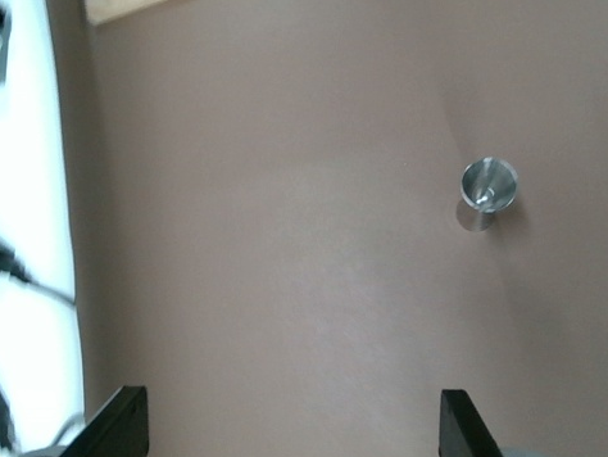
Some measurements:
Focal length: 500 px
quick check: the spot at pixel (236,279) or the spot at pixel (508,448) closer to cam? The spot at pixel (508,448)
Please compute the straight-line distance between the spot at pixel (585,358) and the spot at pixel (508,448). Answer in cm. ~11.5cm
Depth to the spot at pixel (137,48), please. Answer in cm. ~66.3cm
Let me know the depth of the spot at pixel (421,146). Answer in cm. ~55.2cm
